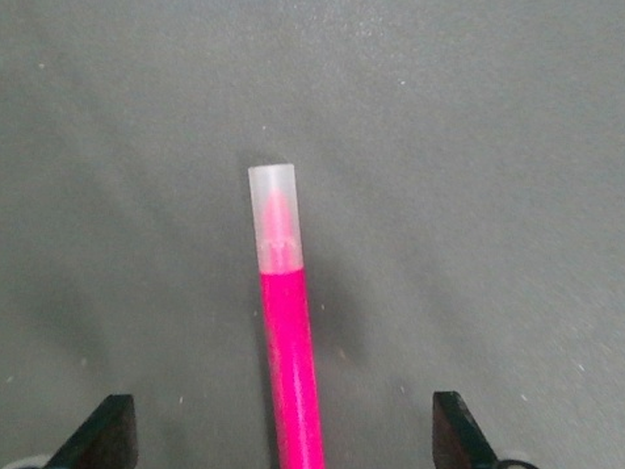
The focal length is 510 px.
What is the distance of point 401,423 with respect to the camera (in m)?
0.19

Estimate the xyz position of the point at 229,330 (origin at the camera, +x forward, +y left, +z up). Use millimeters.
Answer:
(184, 30, -35)

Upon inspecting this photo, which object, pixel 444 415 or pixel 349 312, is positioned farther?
pixel 349 312

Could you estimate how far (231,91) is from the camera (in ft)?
0.57

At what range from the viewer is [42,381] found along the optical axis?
0.19m

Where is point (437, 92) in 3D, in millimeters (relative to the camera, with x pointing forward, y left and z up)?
(173, -43, 48)

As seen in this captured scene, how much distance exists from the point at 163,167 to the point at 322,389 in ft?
0.32

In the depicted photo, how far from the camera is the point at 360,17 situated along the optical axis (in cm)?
17.1

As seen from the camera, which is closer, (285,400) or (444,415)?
(444,415)

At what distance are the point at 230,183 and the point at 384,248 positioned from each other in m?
0.06

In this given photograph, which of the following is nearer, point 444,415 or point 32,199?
point 444,415

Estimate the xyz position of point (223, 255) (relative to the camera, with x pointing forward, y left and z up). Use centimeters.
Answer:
(18.1, 3.1, -0.7)

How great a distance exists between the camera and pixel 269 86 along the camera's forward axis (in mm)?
174

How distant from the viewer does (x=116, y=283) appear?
183mm

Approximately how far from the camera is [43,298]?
184mm

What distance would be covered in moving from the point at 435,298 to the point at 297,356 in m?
0.05

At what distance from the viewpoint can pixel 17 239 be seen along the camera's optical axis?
0.18 m

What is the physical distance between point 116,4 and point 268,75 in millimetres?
57

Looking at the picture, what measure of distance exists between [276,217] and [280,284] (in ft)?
0.07

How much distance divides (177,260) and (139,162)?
3.7 cm

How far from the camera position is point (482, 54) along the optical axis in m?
0.17
